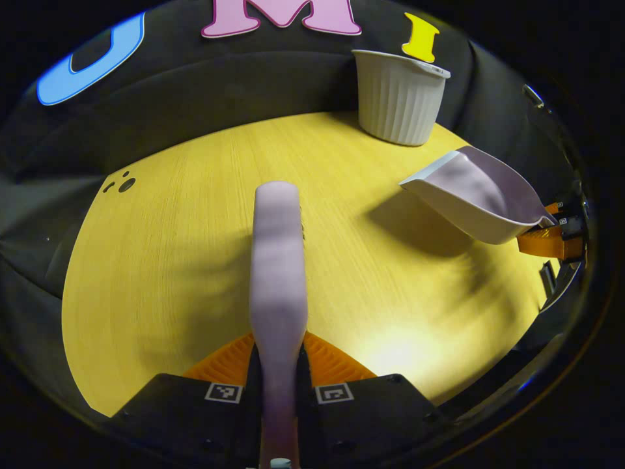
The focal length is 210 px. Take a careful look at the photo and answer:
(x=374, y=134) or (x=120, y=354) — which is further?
(x=374, y=134)

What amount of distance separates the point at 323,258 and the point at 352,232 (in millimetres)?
55

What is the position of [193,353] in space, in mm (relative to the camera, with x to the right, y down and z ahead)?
(-122, 147, 162)

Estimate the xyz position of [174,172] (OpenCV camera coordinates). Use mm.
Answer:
(-279, -150, 344)

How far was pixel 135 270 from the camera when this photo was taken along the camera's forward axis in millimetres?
215

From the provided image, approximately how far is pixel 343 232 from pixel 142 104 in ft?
1.747

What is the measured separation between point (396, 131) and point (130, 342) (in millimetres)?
627

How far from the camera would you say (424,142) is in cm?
41.4

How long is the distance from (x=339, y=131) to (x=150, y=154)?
50.2cm

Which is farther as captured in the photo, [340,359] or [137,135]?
[137,135]

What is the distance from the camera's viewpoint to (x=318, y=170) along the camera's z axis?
335mm

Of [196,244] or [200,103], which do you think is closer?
[196,244]

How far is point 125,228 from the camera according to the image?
0.258 m

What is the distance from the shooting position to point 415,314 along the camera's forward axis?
0.655ft

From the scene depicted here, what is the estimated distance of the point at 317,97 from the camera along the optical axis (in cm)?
44.3

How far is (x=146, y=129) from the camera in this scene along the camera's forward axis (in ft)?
1.081

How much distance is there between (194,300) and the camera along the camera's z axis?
199mm

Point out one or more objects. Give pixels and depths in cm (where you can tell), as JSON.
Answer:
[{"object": "bin", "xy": [399, 97]}, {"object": "desk", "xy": [172, 260], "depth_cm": 22.8}, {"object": "dustpan", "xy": [469, 202]}, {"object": "broom", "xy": [277, 260], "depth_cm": 11.7}]
